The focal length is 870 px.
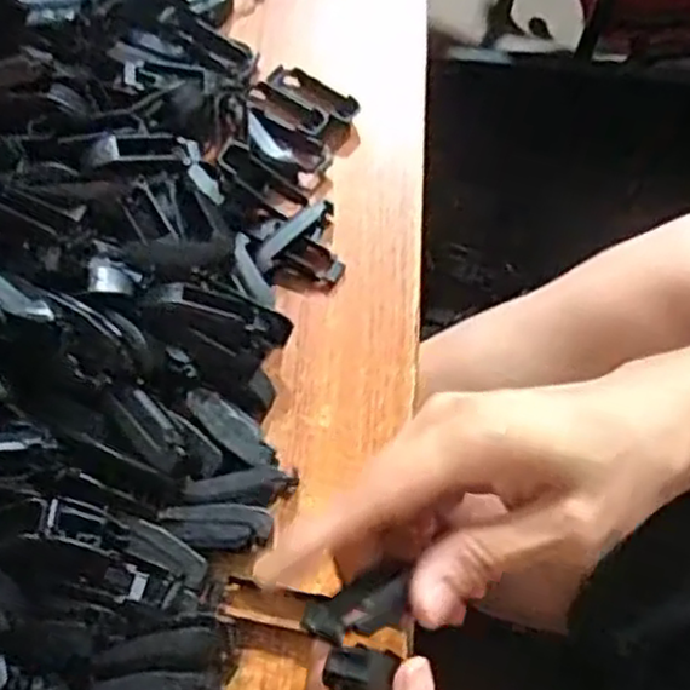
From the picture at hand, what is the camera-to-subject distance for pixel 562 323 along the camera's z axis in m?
0.494

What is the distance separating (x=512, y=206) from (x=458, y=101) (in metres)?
0.125

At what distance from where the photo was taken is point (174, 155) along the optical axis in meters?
0.418

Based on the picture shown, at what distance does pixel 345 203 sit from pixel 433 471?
0.228 metres

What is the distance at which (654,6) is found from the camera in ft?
2.732

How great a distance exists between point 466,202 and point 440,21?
455 millimetres

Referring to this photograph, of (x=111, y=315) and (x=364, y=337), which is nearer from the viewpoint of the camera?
(x=111, y=315)

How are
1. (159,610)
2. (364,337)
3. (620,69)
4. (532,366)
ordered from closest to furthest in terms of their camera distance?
(159,610)
(364,337)
(532,366)
(620,69)

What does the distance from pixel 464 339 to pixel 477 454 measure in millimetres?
288

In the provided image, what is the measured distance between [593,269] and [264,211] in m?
0.198

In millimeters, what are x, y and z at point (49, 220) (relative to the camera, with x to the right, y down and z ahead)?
(-130, -54, 378)

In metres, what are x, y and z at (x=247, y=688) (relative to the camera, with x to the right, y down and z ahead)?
(-0.040, 0.140, 0.346)

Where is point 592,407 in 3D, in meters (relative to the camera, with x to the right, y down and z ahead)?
(0.075, 0.019, 0.270)

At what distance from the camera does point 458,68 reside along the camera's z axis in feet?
2.875

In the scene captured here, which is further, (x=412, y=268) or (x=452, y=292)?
(x=452, y=292)

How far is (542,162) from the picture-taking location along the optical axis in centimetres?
92.2

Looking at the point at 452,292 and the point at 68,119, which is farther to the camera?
the point at 452,292

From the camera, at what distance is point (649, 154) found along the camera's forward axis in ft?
2.970

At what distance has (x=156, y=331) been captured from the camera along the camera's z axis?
38.4 cm

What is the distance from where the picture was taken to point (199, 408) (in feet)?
1.250

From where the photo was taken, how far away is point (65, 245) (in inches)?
14.82

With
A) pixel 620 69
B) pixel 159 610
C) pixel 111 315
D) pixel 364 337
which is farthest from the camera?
pixel 620 69

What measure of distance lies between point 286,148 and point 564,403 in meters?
0.240
